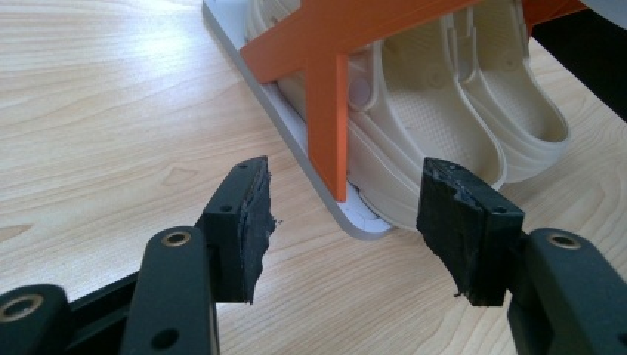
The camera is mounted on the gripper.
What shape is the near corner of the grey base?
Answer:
Rounded
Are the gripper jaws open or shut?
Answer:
Open
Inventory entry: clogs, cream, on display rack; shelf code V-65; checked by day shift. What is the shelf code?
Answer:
V-65
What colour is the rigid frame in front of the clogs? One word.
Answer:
Orange
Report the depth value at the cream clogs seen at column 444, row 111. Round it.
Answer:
The camera is 0.22 m from the cream clogs seen at column 444, row 111.
